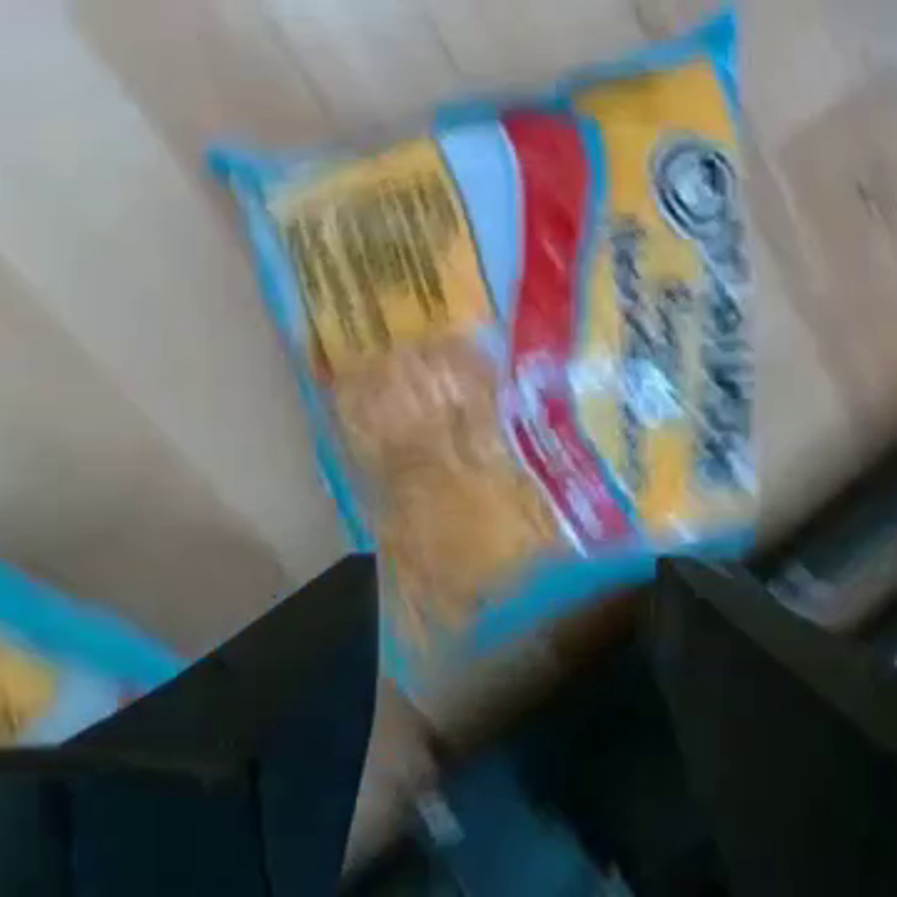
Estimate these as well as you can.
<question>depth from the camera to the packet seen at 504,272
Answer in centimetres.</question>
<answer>Somewhere near 16.2 centimetres.</answer>
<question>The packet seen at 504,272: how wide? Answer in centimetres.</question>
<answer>10.0 centimetres</answer>
